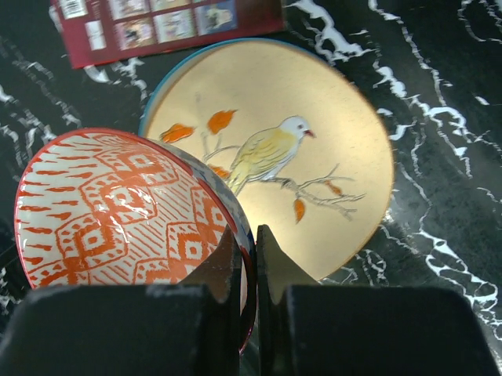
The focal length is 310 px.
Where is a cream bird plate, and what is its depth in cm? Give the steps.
Position in the image: (299, 145)
Edge pixels: (187, 59), (379, 221)
Span in pixels = √((379 - 187)² + (221 - 59)²) = 251 px
Real span ≈ 19.3 cm
Depth = focal length × real span / span in pixels = 310 × 19.3 / 251 = 23.8 cm
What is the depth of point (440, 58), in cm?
22.6
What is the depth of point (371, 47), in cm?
23.2
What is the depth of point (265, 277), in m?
0.09
